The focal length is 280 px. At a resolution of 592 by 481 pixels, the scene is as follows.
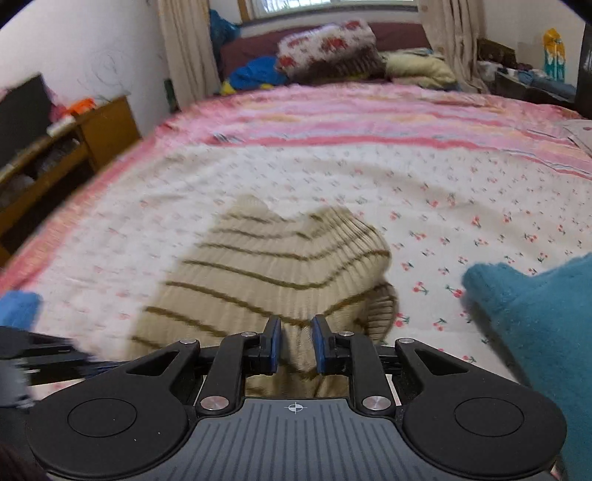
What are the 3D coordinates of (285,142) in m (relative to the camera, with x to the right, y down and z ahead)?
(-0.026, -0.240, 0.554)

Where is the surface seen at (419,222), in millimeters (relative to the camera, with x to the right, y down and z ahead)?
(153, -41, 320)

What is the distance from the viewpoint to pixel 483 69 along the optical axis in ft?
3.932

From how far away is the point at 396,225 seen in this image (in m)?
0.322

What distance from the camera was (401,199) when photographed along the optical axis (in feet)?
1.171

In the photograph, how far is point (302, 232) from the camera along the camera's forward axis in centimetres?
24.9

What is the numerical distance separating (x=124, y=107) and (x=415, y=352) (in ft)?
5.523

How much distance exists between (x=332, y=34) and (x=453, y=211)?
1469 millimetres

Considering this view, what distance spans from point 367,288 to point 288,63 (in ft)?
5.273

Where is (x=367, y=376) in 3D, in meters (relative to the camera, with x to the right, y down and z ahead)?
(0.019, 0.033, 0.069)

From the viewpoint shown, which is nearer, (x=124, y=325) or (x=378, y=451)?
(x=378, y=451)

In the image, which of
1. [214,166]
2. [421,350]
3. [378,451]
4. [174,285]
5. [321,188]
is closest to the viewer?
[378,451]

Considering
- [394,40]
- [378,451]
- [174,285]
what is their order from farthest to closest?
[394,40], [174,285], [378,451]

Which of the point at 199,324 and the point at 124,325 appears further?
the point at 124,325

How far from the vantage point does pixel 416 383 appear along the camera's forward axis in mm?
65

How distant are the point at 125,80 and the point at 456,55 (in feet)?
8.003

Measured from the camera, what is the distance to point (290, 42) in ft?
4.261

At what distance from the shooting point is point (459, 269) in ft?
0.846

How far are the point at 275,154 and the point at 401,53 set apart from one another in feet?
4.387

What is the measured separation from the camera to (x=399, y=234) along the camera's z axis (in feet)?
1.021

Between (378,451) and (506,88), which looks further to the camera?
(506,88)

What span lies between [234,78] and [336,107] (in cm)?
138.8

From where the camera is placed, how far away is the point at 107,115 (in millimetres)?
1054
